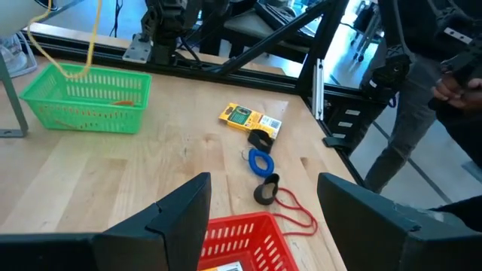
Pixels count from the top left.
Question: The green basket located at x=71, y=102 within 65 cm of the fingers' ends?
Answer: yes

